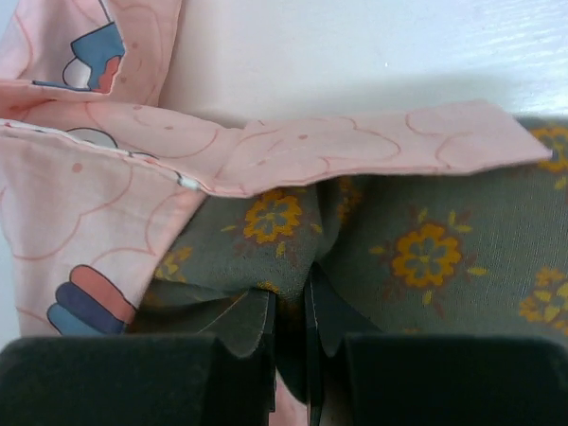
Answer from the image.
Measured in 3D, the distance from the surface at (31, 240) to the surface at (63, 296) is 27 mm.
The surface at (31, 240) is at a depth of 152 mm.
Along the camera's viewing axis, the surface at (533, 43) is 168 mm out.
